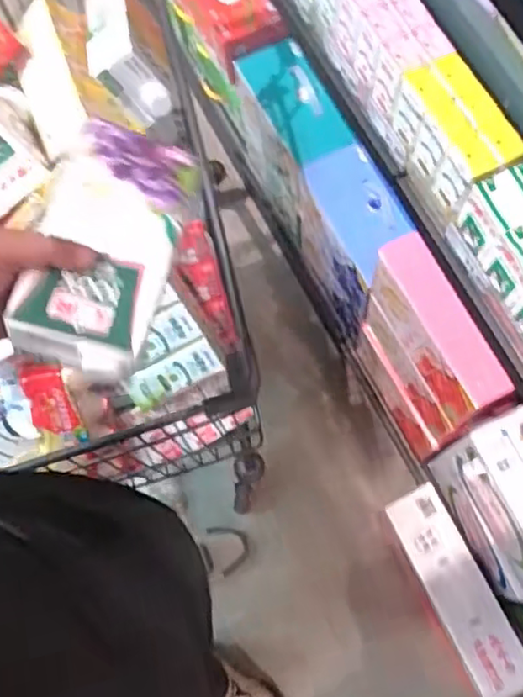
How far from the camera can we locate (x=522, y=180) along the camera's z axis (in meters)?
0.661

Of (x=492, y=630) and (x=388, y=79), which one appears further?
(x=492, y=630)

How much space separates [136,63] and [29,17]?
171mm

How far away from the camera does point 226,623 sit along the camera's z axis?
4.042ft

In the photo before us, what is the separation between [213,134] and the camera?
4.933ft

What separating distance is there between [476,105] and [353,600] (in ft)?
3.038

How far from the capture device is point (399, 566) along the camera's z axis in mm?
1202

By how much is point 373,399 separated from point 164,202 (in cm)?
83.4

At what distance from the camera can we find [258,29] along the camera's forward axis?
3.810 feet

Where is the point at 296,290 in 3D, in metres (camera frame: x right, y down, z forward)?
(0.085, -0.129, 1.428)

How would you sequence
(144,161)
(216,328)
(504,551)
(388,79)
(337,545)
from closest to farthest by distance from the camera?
(144,161)
(388,79)
(216,328)
(504,551)
(337,545)

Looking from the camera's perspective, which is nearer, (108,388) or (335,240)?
(108,388)

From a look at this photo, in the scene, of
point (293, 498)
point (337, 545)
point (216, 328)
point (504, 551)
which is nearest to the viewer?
point (216, 328)

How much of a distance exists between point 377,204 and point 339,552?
2.264 feet

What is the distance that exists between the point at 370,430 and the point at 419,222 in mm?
652

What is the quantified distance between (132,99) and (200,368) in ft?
1.086

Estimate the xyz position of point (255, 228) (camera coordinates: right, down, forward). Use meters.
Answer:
(-0.009, -0.287, 1.529)

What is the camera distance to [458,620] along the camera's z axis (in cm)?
100.0

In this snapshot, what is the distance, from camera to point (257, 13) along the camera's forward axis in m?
1.143

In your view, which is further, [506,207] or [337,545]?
[337,545]

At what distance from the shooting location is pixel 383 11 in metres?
0.718

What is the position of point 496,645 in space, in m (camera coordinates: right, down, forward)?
(0.385, 0.485, 0.982)

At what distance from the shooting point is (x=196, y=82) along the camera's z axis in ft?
4.676
